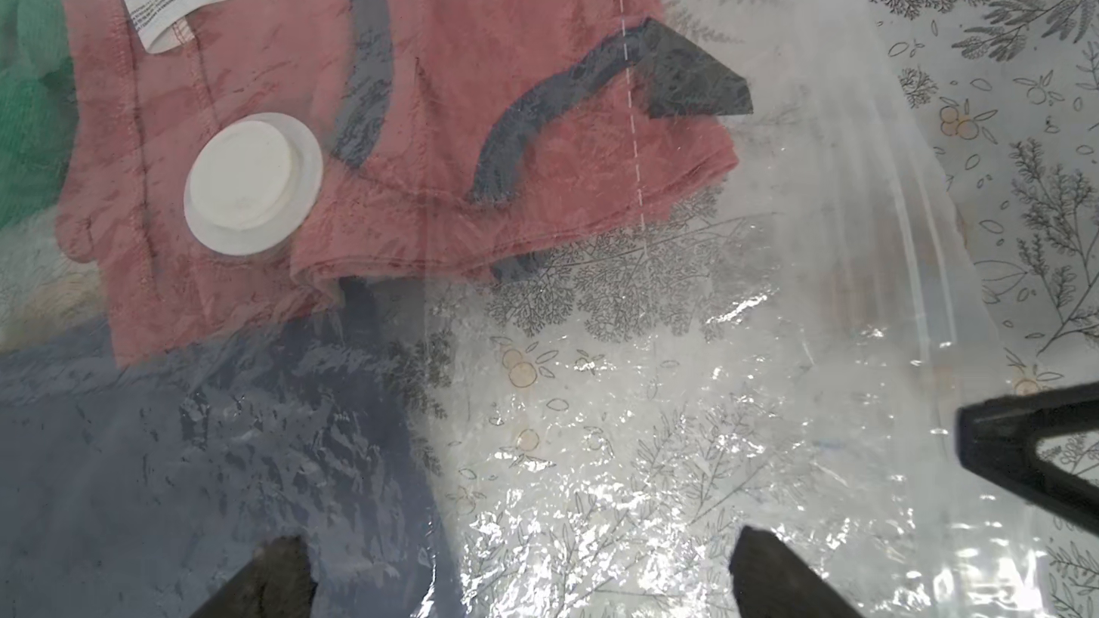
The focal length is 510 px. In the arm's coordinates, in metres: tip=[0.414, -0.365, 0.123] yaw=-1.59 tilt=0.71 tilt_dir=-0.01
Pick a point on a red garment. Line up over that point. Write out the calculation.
Red garment: pixel (486, 46)
Going straight down, the gripper lands at: (517, 472)
Offset right in the picture ≈ -0.011 m
Offset up in the picture ≈ 0.155 m
Picture right, in the arm's axes = (cos(yaw), sin(yaw)) = (cos(-1.59), sin(-1.59)) = (-0.019, -1.000)
Picture up, in the arm's axes = (-sin(yaw), cos(yaw)) = (1.000, -0.019)
Move = offset right · picture right + offset up · picture up = -0.011 · (-0.019, -1.000) + 0.155 · (1.000, -0.019) = (0.155, 0.008) m
New position = tip + move = (0.414, -0.365) + (0.155, 0.008) = (0.569, -0.357) m
Length of the move = √(0.155² + 0.008²) = 0.155 m
Already lined up (within 0.02 m)? 0.155 ≥ 0.02, so no
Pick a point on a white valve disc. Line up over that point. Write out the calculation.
White valve disc: pixel (254, 186)
Going straight down, the gripper lands at: (517, 472)
Offset right in the picture ≈ -0.092 m
Offset up in the picture ≈ 0.094 m
Picture right, in the arm's axes = (cos(yaw), sin(yaw)) = (cos(-1.59), sin(-1.59)) = (-0.019, -1.000)
Picture up, in the arm's axes = (-sin(yaw), cos(yaw)) = (1.000, -0.019)
Move = offset right · picture right + offset up · picture up = -0.092 · (-0.019, -1.000) + 0.094 · (1.000, -0.019) = (0.096, 0.090) m
New position = tip + move = (0.414, -0.365) + (0.096, 0.090) = (0.510, -0.275) m
Length of the move = √(0.096² + 0.090²) = 0.132 m
Already lined up (within 0.02 m)? 0.132 ≥ 0.02, so no
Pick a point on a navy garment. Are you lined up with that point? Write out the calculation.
Navy garment: pixel (131, 516)
Going straight down, the gripper lands at: (517, 472)
Offset right in the picture ≈ -0.150 m
Offset up in the picture ≈ -0.015 m
Picture right, in the arm's axes = (cos(yaw), sin(yaw)) = (cos(-1.59), sin(-1.59)) = (-0.019, -1.000)
Picture up, in the arm's axes = (-sin(yaw), cos(yaw)) = (1.000, -0.019)
Move = offset right · picture right + offset up · picture up = -0.150 · (-0.019, -1.000) + (-0.015) · (1.000, -0.019) = (-0.012, 0.150) m
New position = tip + move = (0.414, -0.365) + (-0.012, 0.150) = (0.402, -0.215) m
Length of the move = √((-0.012)² + 0.150²) = 0.150 m
Lined up (within 0.02 m)? 0.150 ≥ 0.02, so no
